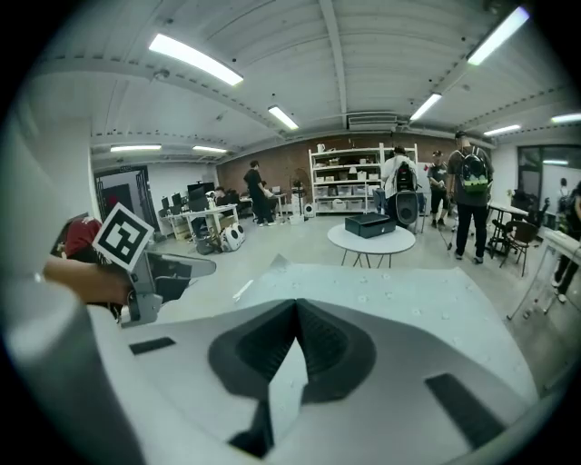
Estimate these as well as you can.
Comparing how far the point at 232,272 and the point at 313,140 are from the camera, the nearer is the point at 232,272.
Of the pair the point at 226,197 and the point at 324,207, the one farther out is the point at 324,207.
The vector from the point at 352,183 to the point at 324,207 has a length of 1.08m.
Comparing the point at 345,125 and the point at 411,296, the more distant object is the point at 345,125.
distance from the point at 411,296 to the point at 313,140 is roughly 4.92m
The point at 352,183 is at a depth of 3.71m.
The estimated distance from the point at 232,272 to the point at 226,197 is 2.29m.
